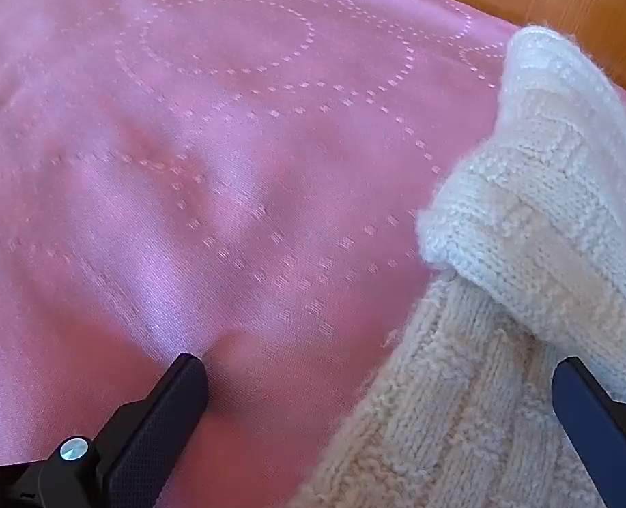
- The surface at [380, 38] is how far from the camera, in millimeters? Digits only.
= 227
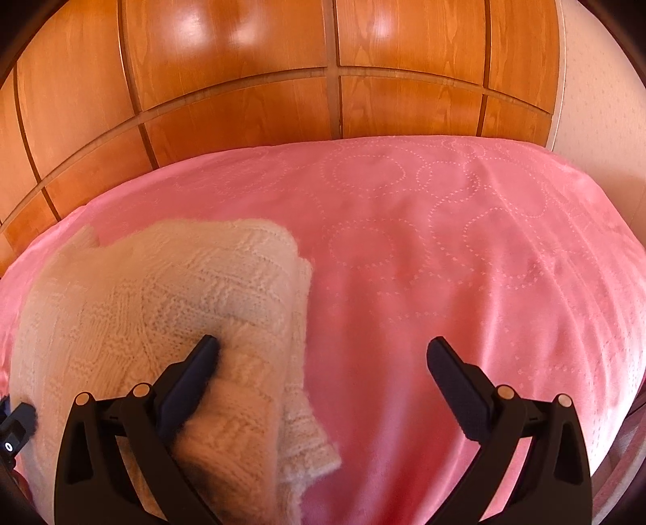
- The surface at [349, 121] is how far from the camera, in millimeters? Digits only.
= 475
